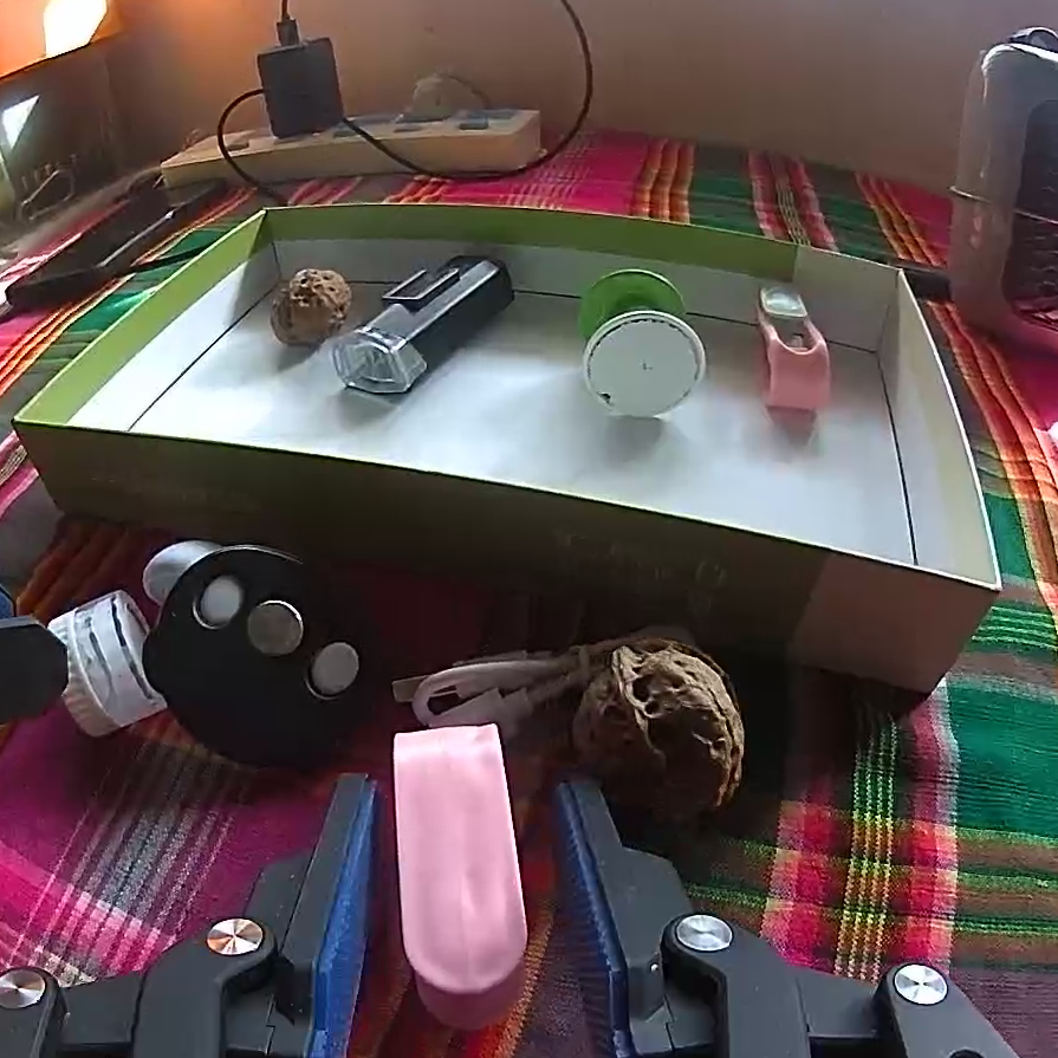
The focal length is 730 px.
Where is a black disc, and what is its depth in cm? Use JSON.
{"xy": [251, 705], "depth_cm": 13.3}
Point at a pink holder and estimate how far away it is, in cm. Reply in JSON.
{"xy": [461, 891], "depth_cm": 9.9}
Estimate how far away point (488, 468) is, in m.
0.19
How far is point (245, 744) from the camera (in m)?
0.13
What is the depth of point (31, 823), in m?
0.14
